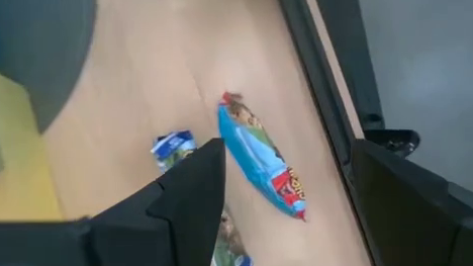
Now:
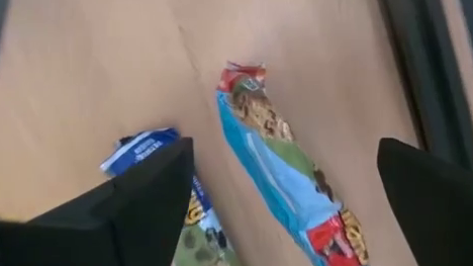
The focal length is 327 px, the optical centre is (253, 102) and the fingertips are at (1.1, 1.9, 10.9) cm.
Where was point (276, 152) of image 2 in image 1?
[255, 136]
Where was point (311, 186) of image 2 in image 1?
[273, 154]
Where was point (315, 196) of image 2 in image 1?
[276, 160]
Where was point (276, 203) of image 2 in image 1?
[254, 168]
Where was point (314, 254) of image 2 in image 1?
[276, 194]
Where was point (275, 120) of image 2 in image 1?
[253, 118]
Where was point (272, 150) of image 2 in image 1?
[253, 135]
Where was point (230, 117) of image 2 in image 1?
[227, 119]
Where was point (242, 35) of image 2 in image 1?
[229, 77]
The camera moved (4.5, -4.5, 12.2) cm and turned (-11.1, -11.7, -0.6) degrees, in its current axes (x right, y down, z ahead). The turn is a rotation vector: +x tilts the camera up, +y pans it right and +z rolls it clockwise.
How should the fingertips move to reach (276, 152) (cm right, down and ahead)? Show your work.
In image 1: (255, 136)
Lens distortion: small
Without the rotation = (255, 136) rotated by (11.1, 11.7, 0.6) degrees = (323, 73)
Disparity in y = 73 - 152 = -79 px
Pixels from centre = 73 - 102 = -29 px
Depth = (focal length * move down - pixels from centre * move ahead) / disparity = (327 * (-4.5) - (-29) * 12.2) / (-79) = (-1471.5 - (-353.8)) / (-79) = -1117.7 / (-79) = 14.1 cm
Right of the camera = (x - centre x) * depth / focal length = (276 - 253) * 14.1 / 327 = 1.0 cm
Down from the camera = (y - centre y) * depth / focal length = (152 - 102) * 14.1 / 327 = 2.2 cm
From the fingertips = (right, down, depth) - fingertips = (1.0, 2.2, 14.1) - (1.1, 1.9, 10.9) = (-0.1, 0.3, 3.2) cm
Would closing now pinch that exact spot? no
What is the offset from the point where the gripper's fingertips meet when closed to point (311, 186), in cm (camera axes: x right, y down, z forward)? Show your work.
In image 1: (273, 154)
Lens distortion: small
Without the rotation = (273, 154) rotated by (11.1, 11.7, 0.6) degrees = (341, 91)
Disparity in y = 91 - 186 = -95 px
Pixels from centre = 91 - 102 = -11 px
Depth = (focal length * move down - pixels from centre * move ahead) / disparity = (327 * (-4.5) - (-11) * 12.2) / (-95) = (-1471.5 - (-134.2)) / (-95) = -1337.3 / (-95) = 14.1 cm
Right of the camera = (x - centre x) * depth / focal length = (311 - 253) * 14.1 / 327 = 2.5 cm
Down from the camera = (y - centre y) * depth / focal length = (186 - 102) * 14.1 / 327 = 3.6 cm
From the fingertips = (right, down, depth) - fingertips = (2.5, 3.6, 14.1) - (1.1, 1.9, 10.9) = (1.4, 1.7, 3.2) cm
Would closing now pinch that exact spot? no
